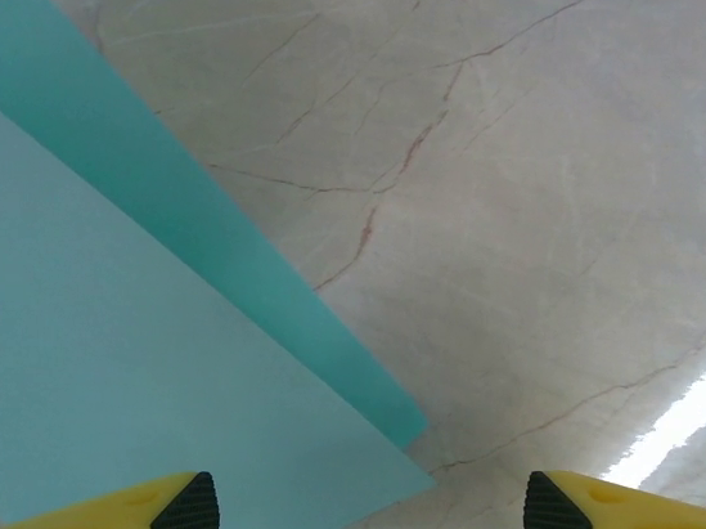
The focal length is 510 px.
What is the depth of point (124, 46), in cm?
12.5
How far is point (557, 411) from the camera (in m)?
0.114
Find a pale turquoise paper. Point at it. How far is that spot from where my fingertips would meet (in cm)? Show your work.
Where the fingertips would meet: pixel (369, 498), depth ≈ 9.3 cm
Pale turquoise paper: pixel (113, 375), depth ≈ 12.5 cm
Forward = object depth − fingertip depth = 12.5 − 9.3 = 3.2 cm
Right of the fingertips ≈ -6.3 cm
Down from the fingertips ≈ -1.8 cm
Straight-line distance = √(forward² + right² + down²) = √(3.2² + (-6.3)² + (-1.8)²) = 7.3 cm
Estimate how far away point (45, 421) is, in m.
0.126
